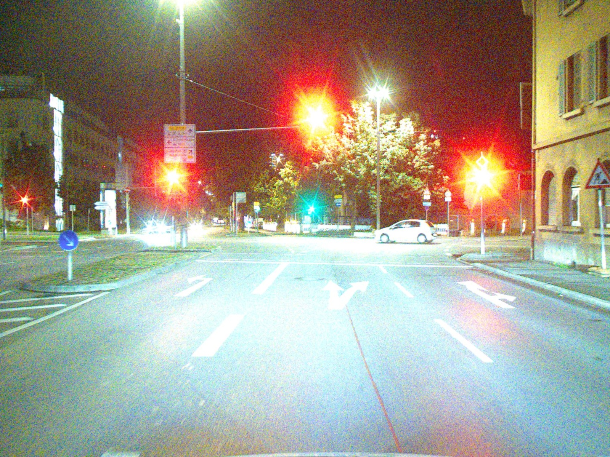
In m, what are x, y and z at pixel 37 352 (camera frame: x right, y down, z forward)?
(-3.11, 1.38, 7.24)

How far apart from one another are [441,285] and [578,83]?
8110mm

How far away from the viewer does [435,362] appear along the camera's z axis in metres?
6.88

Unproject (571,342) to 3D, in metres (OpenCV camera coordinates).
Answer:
(3.57, 1.45, 8.19)

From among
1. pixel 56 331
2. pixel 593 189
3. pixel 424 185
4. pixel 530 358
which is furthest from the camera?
pixel 424 185

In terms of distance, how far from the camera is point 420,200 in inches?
2378

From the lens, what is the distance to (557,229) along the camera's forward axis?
65.8 ft

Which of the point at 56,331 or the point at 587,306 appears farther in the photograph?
the point at 587,306

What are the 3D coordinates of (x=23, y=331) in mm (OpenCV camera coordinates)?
(-3848, 1345, 8485)

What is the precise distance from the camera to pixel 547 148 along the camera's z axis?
2100cm

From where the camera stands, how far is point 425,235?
1535 inches

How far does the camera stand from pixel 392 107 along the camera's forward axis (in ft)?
215

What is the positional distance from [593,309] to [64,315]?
9.27 m

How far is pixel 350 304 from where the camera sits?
1167cm

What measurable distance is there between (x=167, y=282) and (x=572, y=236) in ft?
40.9

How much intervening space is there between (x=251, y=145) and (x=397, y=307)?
227ft

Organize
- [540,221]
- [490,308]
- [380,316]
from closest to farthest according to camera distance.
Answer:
[380,316], [490,308], [540,221]

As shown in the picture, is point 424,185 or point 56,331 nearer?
point 56,331

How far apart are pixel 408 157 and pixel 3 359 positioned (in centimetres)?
5622

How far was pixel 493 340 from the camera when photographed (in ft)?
27.0

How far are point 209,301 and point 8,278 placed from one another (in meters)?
7.56

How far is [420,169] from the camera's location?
59775mm
